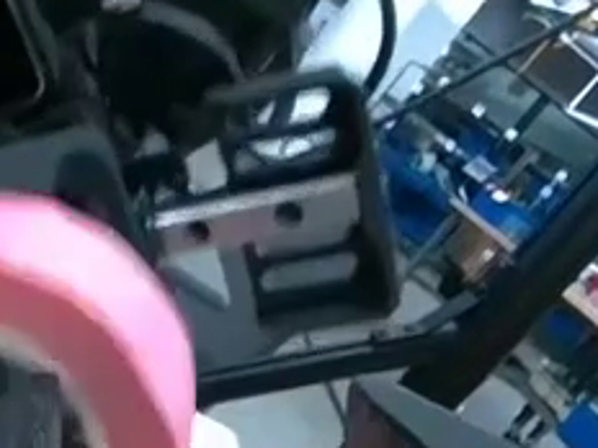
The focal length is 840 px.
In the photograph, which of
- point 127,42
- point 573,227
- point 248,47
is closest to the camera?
point 127,42

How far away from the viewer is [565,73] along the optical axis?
5.019 m

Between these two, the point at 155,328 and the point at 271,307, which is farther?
the point at 271,307

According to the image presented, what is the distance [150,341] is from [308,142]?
9.0 centimetres

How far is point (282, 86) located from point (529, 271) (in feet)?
1.518

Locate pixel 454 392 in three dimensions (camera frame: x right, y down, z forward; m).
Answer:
(0.107, 0.121, 0.626)

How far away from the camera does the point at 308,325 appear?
7.65 inches

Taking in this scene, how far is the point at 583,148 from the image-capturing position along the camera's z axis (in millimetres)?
5124

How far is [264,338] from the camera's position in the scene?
0.196m

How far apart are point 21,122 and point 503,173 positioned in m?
5.204

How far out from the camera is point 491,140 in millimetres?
5196

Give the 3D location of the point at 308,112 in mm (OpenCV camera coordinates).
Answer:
(1, -25, 193)

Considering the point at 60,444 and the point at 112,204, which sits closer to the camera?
the point at 60,444

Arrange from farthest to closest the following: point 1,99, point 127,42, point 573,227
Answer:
point 573,227, point 127,42, point 1,99

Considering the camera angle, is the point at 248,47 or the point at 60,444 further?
the point at 248,47

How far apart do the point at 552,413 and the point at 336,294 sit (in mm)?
4723

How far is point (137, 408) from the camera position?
0.104m

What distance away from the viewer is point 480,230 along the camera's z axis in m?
5.446

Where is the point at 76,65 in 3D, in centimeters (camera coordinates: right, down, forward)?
(-5.4, -3.9, 20.0)

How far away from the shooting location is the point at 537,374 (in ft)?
15.997

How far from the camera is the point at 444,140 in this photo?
522.5cm

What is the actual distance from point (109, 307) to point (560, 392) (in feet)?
15.891
